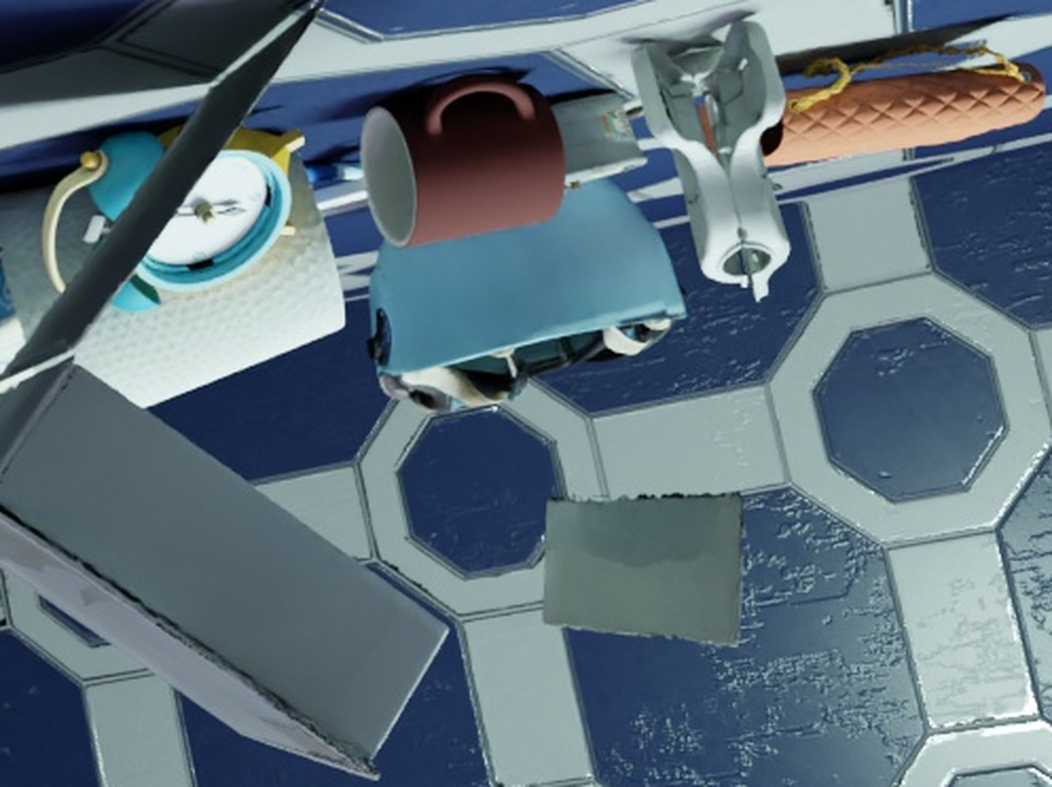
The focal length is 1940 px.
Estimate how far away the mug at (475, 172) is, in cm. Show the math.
Edge pixels: (362, 160), (566, 160)
Physical size ≈ 10.3 cm
Apparent size = 566 − 362 = 204 px
Depth = focal length × physical size ÷ apparent size = 1940 × 10.3 ÷ 204 = 98.0 cm
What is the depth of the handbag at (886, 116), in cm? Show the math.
Edge pixels: (762, 135), (1047, 94)
Physical size ≈ 17.5 cm
Apparent size = √((1047 − 762)² + (135 − 94)²) = 288 px
Depth = focal length × physical size ÷ apparent size = 1940 × 17.5 ÷ 288 = 117.9 cm
